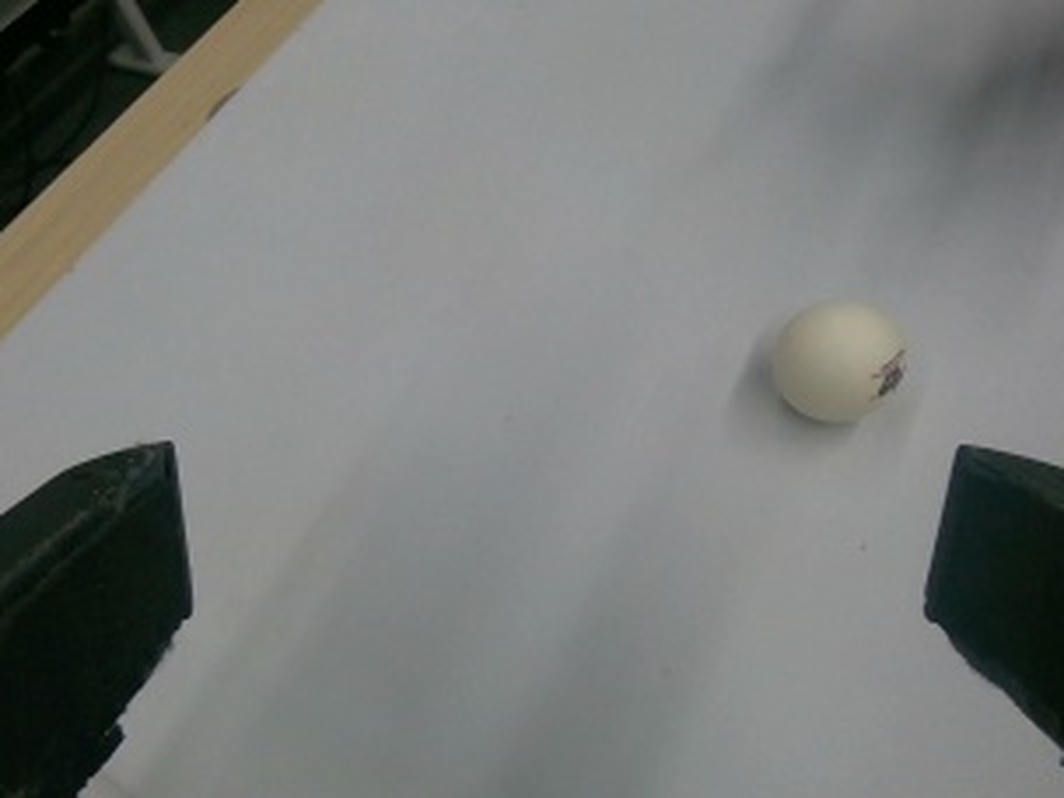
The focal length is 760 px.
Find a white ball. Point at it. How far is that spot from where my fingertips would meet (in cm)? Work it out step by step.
Where the fingertips would meet: pixel (554, 470), depth ≈ 11.4 cm
White ball: pixel (841, 348), depth ≈ 23.6 cm
Forward = object depth − fingertip depth = 23.6 − 11.4 = 12.2 cm
Right of the fingertips ≈ 10.0 cm
Down from the fingertips ≈ -3.0 cm
Distance = √(forward² + right² + down²) = √(12.2² + 10.0² + (-3.0)²) = 16.1 cm
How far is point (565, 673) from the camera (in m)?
0.239
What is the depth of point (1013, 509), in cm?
7.5
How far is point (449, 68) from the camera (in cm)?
41.3
